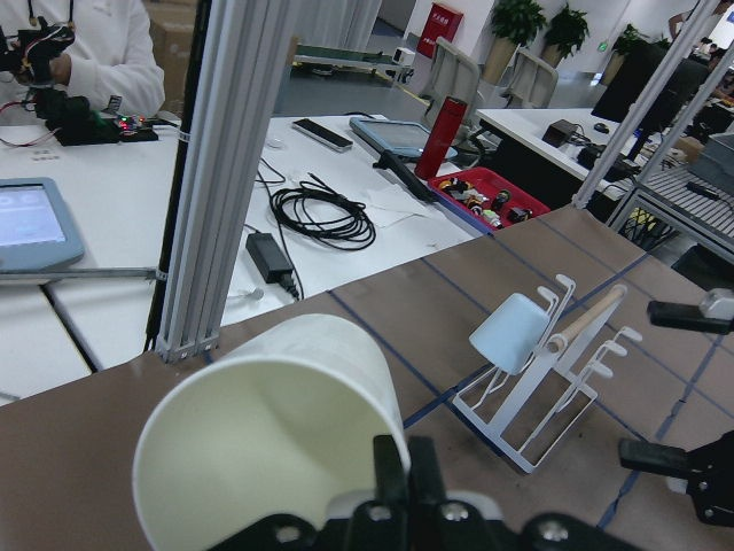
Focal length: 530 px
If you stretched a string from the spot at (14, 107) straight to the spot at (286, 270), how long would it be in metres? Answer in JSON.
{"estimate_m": 0.688}
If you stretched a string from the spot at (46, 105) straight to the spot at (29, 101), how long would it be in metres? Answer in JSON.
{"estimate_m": 0.030}
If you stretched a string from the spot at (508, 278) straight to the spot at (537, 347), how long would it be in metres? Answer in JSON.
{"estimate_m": 0.414}
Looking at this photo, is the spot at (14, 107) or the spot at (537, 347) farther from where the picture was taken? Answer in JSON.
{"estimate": "spot at (14, 107)"}
